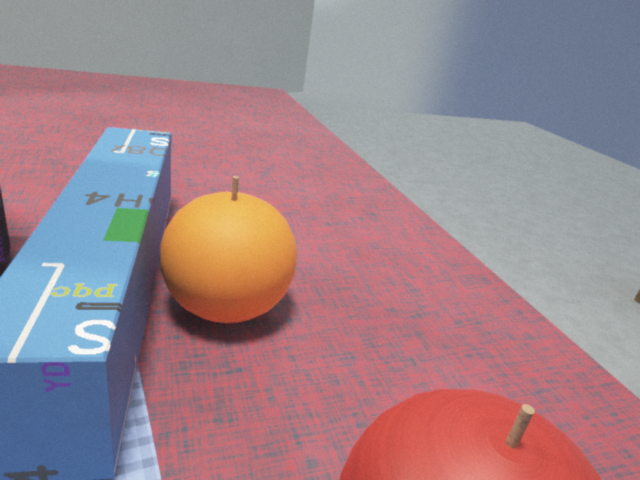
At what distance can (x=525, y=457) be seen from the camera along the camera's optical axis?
9.8cm

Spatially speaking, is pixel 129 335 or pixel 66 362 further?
pixel 129 335

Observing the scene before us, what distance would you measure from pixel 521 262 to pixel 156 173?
2.316 m

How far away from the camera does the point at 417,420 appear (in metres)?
0.109

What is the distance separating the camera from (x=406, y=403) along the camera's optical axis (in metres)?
0.119

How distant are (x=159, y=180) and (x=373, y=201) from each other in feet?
0.601

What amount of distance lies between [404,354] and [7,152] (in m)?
0.322

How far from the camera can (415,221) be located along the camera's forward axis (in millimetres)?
352

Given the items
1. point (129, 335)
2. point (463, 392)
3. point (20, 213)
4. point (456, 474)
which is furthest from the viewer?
point (20, 213)

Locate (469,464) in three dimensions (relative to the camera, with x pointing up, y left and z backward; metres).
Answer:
(-0.045, -0.030, -0.096)

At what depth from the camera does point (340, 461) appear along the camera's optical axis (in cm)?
16.1

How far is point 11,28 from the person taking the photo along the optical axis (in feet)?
9.409

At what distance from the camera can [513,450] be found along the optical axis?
0.325 ft

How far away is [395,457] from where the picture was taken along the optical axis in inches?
4.04

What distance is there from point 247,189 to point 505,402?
273 mm

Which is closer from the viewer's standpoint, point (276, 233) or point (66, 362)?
point (66, 362)

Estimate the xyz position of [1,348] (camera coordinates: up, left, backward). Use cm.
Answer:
(-2.7, 7.9, -11.9)

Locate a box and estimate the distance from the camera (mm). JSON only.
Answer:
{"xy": [82, 312], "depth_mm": 136}
